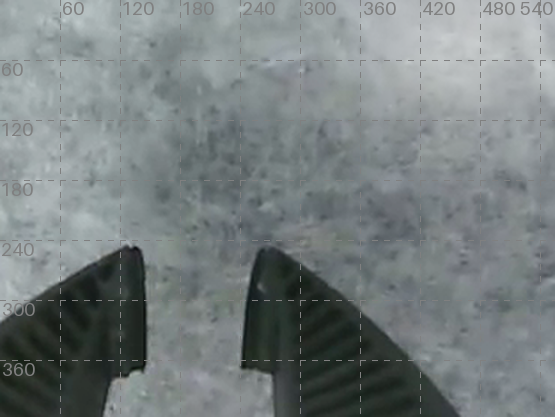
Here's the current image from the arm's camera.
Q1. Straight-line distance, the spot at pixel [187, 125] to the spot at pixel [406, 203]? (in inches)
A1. Roughly 1.6 inches.

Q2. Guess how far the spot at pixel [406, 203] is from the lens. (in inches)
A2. Roughly 5.8 inches.

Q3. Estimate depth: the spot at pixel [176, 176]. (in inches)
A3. Roughly 5.5 inches.

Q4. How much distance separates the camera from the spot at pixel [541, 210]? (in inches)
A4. Roughly 5.9 inches.

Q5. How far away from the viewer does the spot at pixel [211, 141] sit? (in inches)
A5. Roughly 5.5 inches.

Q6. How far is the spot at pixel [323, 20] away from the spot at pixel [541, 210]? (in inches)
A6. Roughly 2.0 inches.

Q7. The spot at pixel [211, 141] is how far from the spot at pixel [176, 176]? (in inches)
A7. Roughly 0.3 inches.

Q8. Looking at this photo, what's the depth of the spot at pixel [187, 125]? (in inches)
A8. Roughly 5.5 inches.

